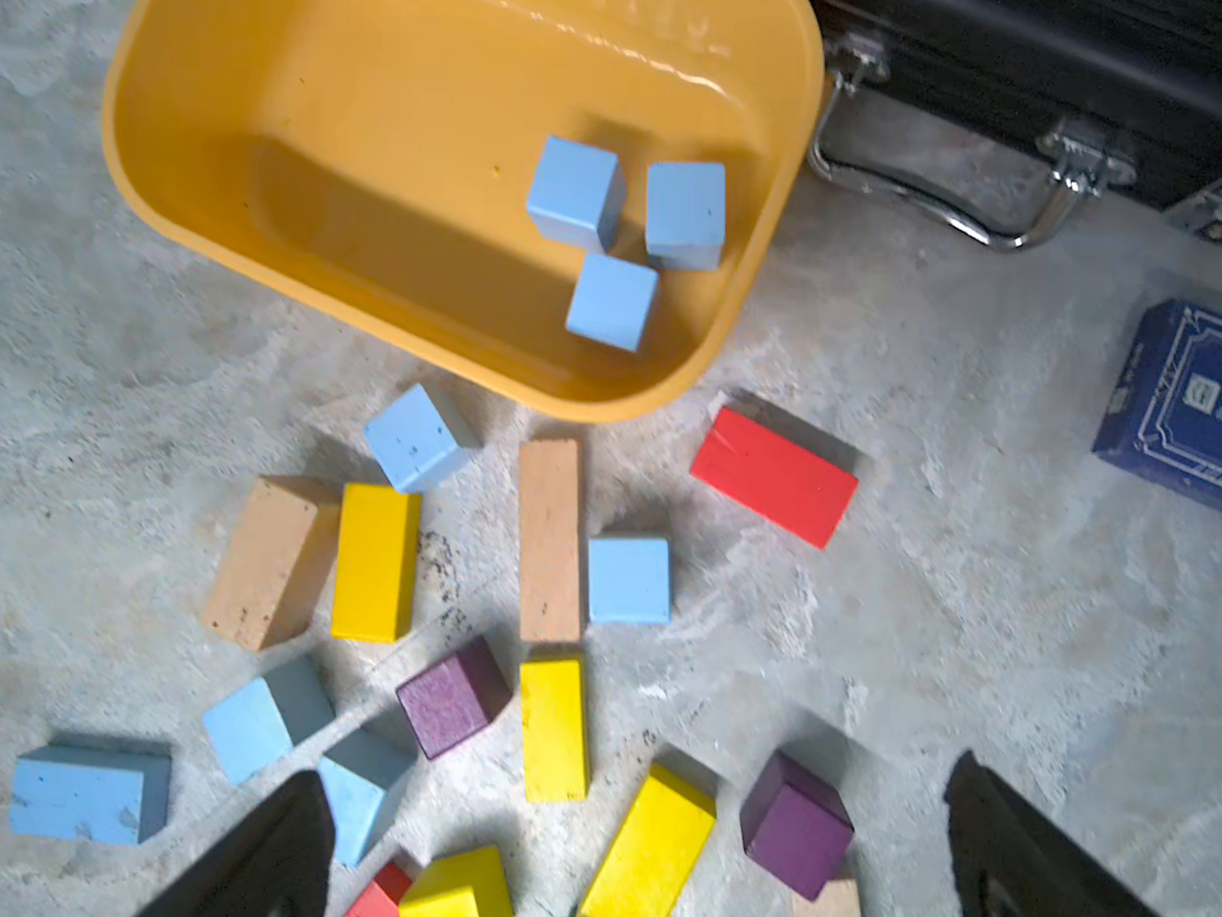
If you faced the camera, which of your ears, right or left, would be nearer to the yellow plastic tub at <395, 12>?
right
To set a sponge in the same half of the image as the part of the yellow plastic tub at <395, 12>, should the robot put it in the right or left half?
left
Sweeping the gripper from the image's right edge toward its left edge, which object does it meet first, the blue block at <87, 794> or the purple cube at <454, 696>?
the purple cube
To line the purple cube at <454, 696> up horizontally with the blue block at <87, 794> in the image, which way should it slide, left or right?
left
